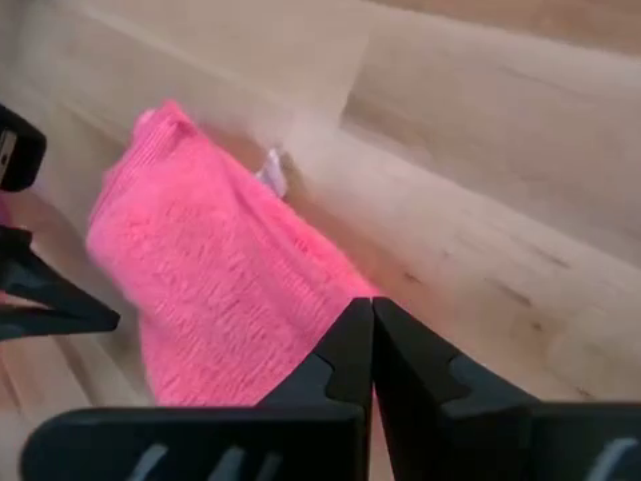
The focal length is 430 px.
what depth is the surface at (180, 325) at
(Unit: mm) Looks like 173 millimetres.
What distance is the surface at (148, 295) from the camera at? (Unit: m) It's 0.180 metres away.
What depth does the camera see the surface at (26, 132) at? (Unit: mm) 246 millimetres or so.
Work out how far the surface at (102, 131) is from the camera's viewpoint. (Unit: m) Its depth is about 0.284 metres.
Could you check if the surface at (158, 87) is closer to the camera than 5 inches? No.
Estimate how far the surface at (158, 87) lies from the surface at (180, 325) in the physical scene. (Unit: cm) I'd say 14.0 centimetres.
